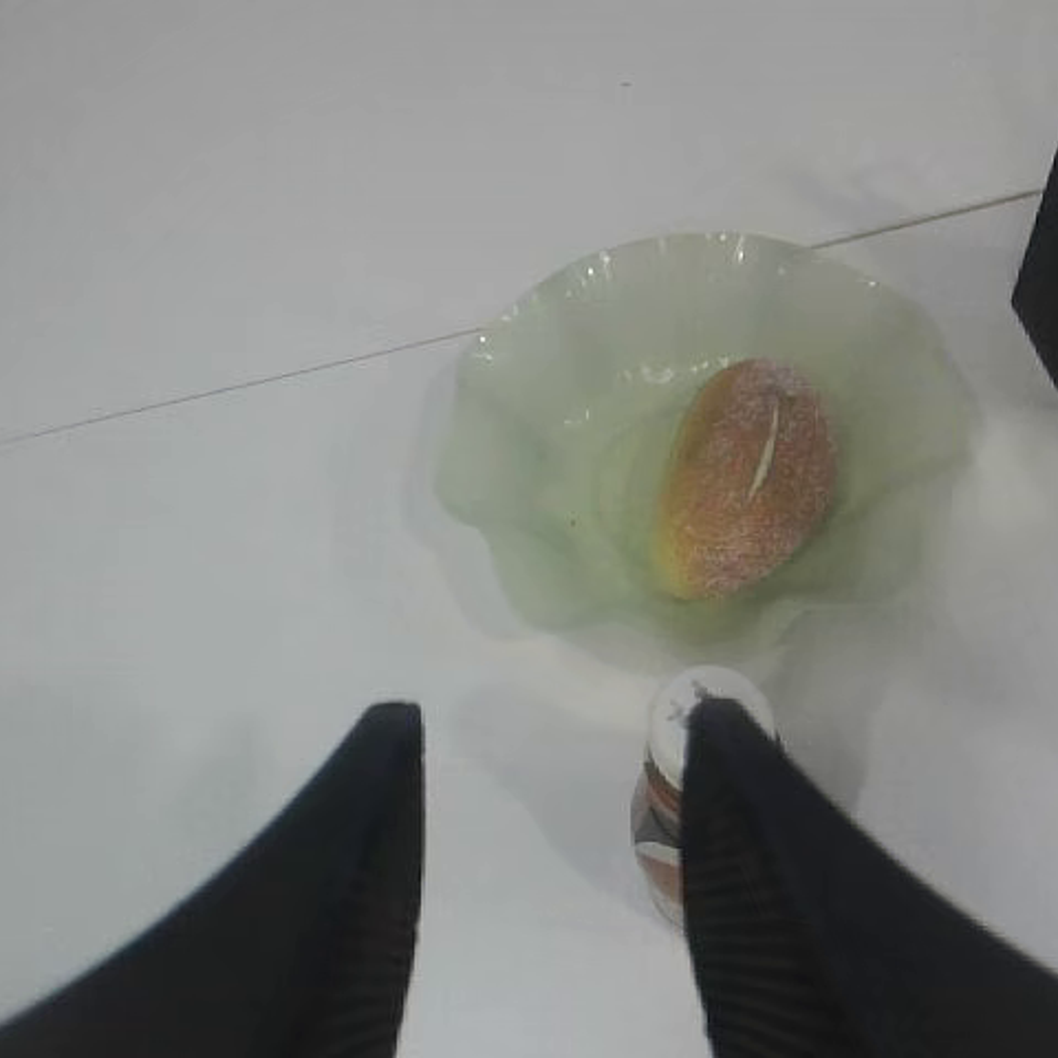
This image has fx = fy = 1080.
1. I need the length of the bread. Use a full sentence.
End to end, the bread spans about 4.0 inches.
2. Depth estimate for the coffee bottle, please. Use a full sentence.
The distance from the camera to the coffee bottle is 13.0 inches.
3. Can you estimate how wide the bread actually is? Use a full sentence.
The true width of the bread is 2.7 inches.
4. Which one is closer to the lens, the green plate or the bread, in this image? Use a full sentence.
Looking at the green plate and the bread, what sits nearer the lens is the bread.
